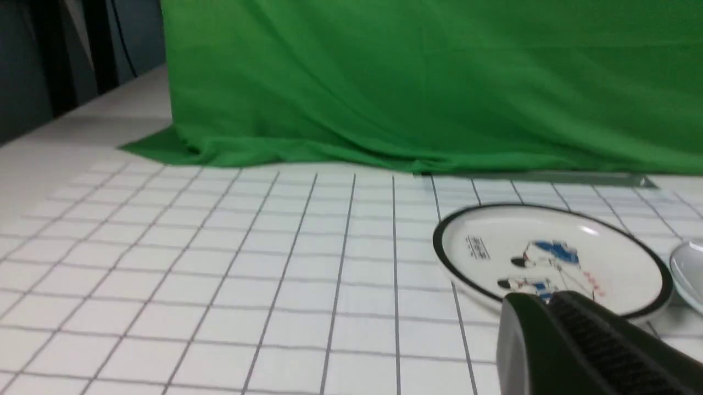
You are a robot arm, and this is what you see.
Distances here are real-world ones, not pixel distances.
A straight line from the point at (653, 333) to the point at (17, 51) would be 43.2 inches long.
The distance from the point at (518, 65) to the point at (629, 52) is 5.1 inches.
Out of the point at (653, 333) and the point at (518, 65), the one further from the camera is the point at (518, 65).
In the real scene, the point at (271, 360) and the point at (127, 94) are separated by 29.5 inches, point to point.
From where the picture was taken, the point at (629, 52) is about 23.4 inches away.
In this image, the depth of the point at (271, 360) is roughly 12.7 inches.
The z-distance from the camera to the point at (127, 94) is 35.7 inches.
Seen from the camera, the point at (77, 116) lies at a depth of 30.6 inches.
